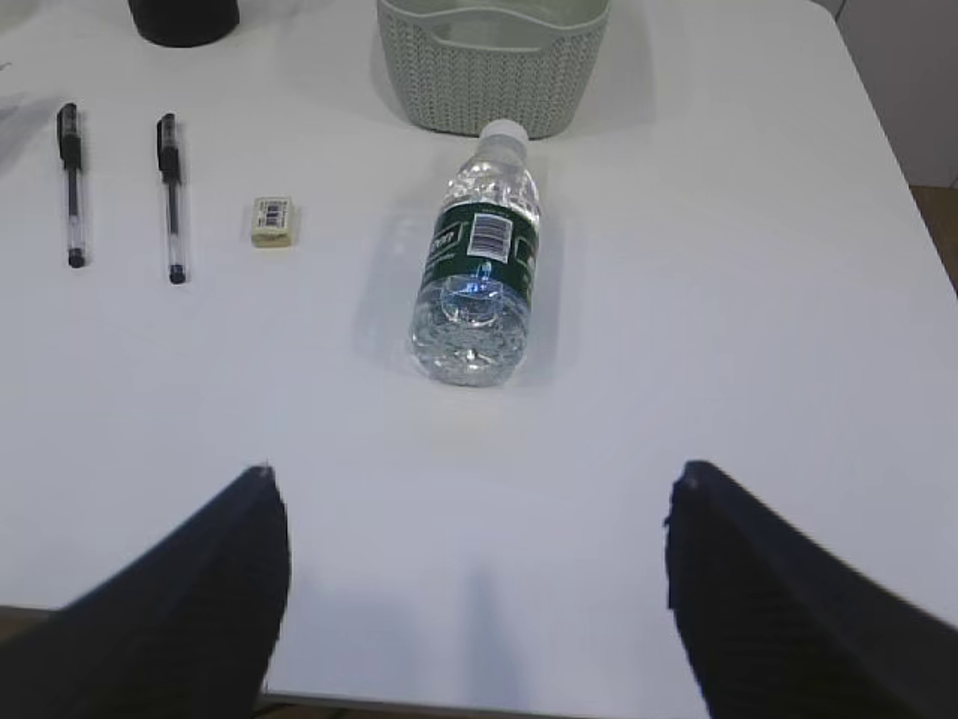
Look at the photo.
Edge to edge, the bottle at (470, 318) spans 56mm.
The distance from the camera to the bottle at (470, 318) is 356mm.
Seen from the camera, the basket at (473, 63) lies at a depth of 459mm.
